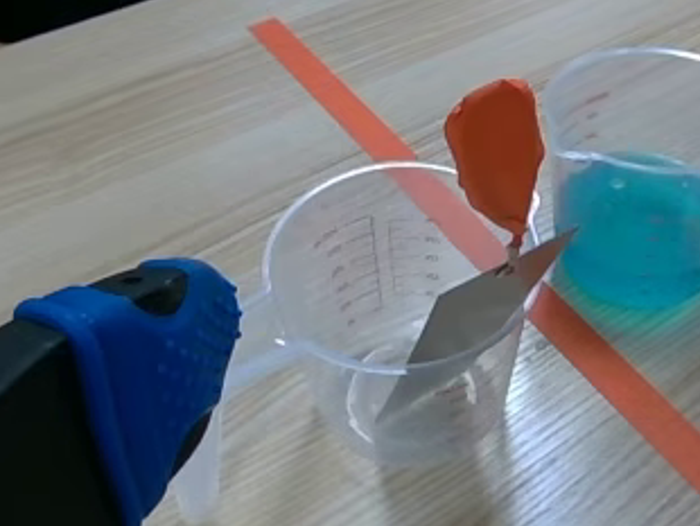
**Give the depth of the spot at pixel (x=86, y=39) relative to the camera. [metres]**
0.560 m

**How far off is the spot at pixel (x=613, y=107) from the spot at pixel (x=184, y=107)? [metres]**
0.240 m

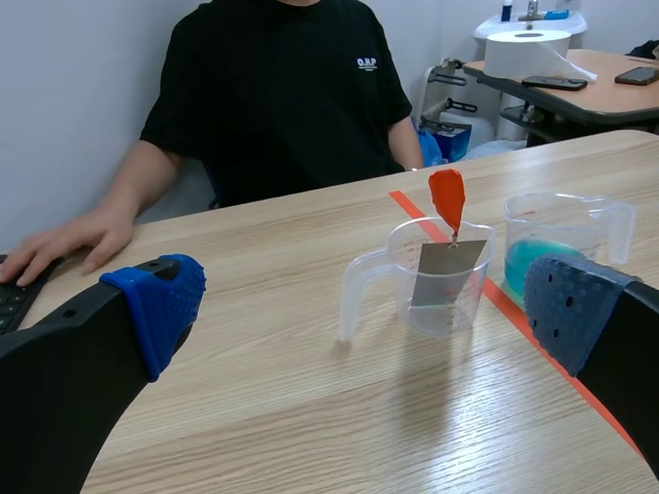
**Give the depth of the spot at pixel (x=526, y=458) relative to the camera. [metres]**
0.279 m

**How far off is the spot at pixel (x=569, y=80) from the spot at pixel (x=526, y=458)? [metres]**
1.153 m

